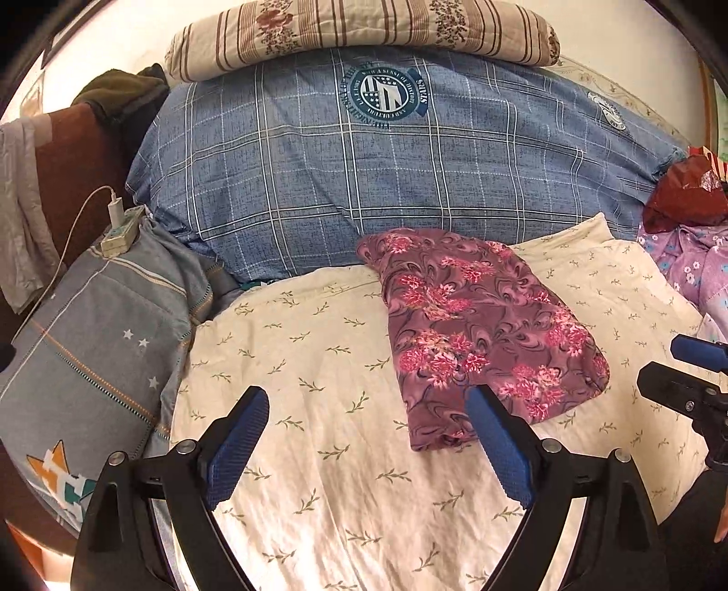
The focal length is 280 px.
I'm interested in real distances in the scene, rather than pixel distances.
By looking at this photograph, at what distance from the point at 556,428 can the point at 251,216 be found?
0.615 metres

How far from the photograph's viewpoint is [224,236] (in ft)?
1.706

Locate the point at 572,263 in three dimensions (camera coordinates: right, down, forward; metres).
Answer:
(0.468, -0.097, 0.511)

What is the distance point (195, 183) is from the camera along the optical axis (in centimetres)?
47.4

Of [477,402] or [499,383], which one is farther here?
[499,383]

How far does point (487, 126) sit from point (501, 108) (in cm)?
6.4

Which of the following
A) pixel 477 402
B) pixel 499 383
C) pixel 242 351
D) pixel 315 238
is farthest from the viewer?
pixel 315 238

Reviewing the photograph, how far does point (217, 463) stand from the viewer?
0.222ft

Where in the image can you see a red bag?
(686,195)

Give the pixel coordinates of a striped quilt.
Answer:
(364,32)

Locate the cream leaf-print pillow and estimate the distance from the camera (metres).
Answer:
(318, 363), 0.366 metres

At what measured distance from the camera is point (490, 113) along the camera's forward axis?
47.9 cm

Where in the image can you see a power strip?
[118, 232]

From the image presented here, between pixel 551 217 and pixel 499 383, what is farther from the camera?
pixel 551 217

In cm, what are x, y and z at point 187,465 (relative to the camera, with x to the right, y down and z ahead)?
(-5.5, 4.9, 6.3)

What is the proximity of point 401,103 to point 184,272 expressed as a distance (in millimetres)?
556

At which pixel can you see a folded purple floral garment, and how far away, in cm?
[482, 336], 30.9 cm

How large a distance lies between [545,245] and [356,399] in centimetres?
57.8

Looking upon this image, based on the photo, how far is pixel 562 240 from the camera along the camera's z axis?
1.866 ft

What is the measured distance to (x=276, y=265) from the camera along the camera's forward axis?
1.872 ft

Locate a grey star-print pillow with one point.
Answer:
[100, 345]

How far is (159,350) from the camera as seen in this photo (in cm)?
35.0

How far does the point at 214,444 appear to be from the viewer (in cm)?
7.4
